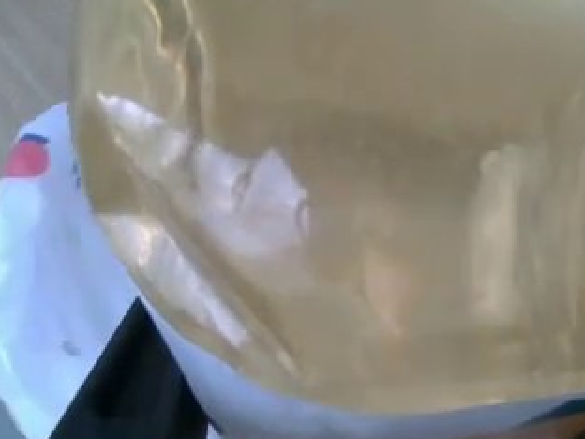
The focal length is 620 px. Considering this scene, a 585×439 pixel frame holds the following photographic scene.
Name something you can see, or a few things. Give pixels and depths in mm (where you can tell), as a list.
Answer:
- bottle (450, 207)
- bag (51, 331): 241 mm

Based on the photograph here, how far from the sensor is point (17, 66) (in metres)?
0.484

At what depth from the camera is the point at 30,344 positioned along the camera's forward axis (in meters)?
0.236

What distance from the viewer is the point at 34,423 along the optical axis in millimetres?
251

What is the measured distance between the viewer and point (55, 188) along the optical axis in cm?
25.6
